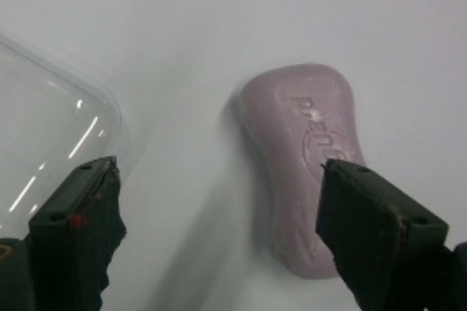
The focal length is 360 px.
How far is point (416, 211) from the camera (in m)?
0.072
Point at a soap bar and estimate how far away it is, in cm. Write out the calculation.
Position in the image: (305, 165)
Endpoints: (287, 66), (329, 277)
Size in pixels = √((329 − 287)² + (277 − 66)²) = 215 px
Actual size ≈ 9.0 cm
Distance from the camera = focal length × actual size / size in pixels = 360 × 9.0 / 215 = 15.1 cm
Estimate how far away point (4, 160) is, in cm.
17.3
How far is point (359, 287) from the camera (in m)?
0.081
